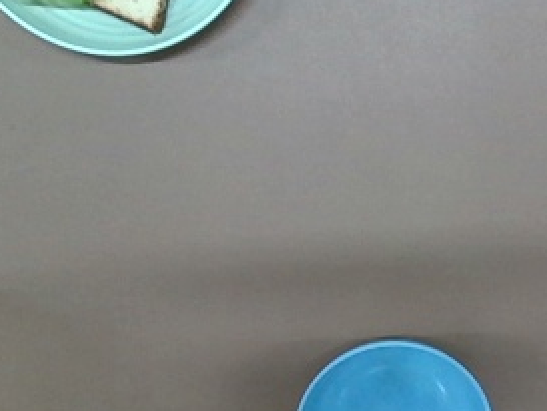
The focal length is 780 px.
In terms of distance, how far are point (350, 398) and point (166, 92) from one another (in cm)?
24.9

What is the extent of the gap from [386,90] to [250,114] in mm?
94

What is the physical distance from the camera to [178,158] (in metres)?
0.56

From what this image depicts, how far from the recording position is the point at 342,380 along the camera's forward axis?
21.46 inches

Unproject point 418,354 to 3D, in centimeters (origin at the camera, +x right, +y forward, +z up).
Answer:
(10.2, 53.5, -10.5)

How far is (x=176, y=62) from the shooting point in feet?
1.80

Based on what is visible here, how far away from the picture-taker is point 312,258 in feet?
1.81

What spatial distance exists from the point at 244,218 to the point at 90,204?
0.11 m

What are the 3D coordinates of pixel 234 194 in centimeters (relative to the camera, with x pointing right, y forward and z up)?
(-2.5, 55.4, 0.7)

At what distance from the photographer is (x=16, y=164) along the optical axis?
1.878 feet

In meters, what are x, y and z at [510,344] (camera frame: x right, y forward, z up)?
(0.172, 0.541, -0.101)

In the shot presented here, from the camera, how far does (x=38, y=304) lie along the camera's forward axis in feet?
1.92

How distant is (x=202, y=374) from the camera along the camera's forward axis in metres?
0.57

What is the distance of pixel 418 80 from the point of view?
1.726 ft

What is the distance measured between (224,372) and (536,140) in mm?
279

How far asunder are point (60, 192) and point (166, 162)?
0.08 metres

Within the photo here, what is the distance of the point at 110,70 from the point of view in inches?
21.83

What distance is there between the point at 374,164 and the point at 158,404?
23.7 cm
